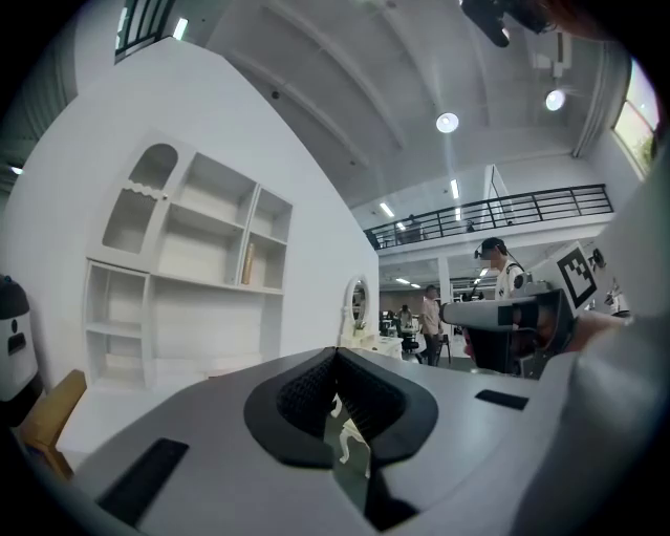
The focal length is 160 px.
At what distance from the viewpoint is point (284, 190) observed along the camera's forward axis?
4.301ft

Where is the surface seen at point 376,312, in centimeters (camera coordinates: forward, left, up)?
(240.6, -66.2, -69.8)

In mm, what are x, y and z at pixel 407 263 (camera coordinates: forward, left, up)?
(4258, -2053, 120)

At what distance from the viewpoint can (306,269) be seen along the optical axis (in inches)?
55.44

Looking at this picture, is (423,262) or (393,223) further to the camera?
(393,223)

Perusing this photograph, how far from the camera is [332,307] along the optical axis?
163.4 centimetres

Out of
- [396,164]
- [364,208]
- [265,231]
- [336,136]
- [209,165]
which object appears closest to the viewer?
[209,165]

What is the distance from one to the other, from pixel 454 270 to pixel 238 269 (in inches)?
205.78

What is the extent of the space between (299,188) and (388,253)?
351.7cm

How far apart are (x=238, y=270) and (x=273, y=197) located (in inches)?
21.33

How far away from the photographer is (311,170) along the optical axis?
165.9 cm

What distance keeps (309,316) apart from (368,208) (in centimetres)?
481.5

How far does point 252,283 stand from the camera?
1.03m

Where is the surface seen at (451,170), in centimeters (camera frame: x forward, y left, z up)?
(339.4, -322.7, 272.0)

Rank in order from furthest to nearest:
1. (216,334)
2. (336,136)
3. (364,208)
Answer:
1. (364,208)
2. (336,136)
3. (216,334)

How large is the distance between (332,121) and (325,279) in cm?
376.1

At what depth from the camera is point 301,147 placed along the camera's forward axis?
1579 millimetres

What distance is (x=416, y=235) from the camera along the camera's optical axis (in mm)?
4210

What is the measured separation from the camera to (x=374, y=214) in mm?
5340

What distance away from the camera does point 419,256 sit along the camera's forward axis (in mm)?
3908

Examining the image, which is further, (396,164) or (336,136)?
(396,164)

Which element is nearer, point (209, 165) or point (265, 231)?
point (209, 165)

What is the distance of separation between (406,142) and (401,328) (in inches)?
195.84
